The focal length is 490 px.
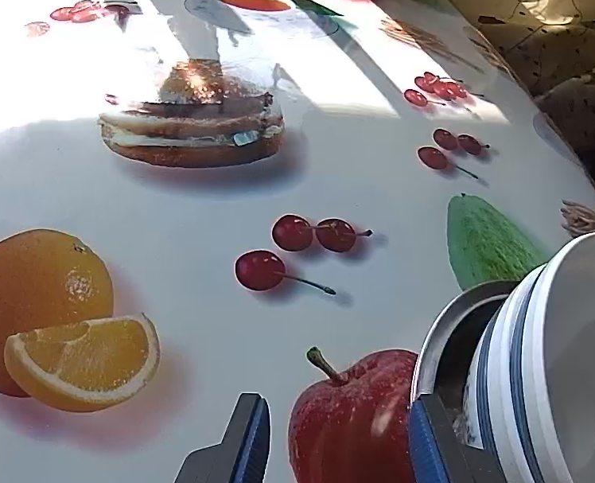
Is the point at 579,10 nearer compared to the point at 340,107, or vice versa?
the point at 340,107

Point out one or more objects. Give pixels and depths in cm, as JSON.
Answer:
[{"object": "metal bowl", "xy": [446, 336], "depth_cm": 15.9}, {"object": "fruit-print cloth", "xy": [60, 197], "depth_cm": 18.5}]

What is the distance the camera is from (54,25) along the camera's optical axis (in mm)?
243

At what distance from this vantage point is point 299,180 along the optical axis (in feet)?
0.765

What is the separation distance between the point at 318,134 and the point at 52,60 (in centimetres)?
15.1

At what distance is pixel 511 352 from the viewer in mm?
119

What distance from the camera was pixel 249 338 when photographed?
17.9cm

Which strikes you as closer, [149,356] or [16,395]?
[16,395]

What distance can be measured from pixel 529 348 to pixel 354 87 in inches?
8.72

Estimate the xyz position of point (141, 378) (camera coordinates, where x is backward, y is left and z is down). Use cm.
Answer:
(-15.7, 5.4, 4.6)

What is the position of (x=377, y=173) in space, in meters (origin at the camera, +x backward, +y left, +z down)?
(-0.255, -0.042, -0.036)

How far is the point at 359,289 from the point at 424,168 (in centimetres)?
10.1

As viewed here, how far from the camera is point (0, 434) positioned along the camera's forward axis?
0.129 meters

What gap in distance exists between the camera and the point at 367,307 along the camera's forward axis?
0.205 m

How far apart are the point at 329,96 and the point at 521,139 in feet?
0.521

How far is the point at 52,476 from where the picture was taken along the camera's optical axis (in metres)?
0.128

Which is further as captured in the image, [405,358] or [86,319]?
[405,358]

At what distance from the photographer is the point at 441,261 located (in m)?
0.236
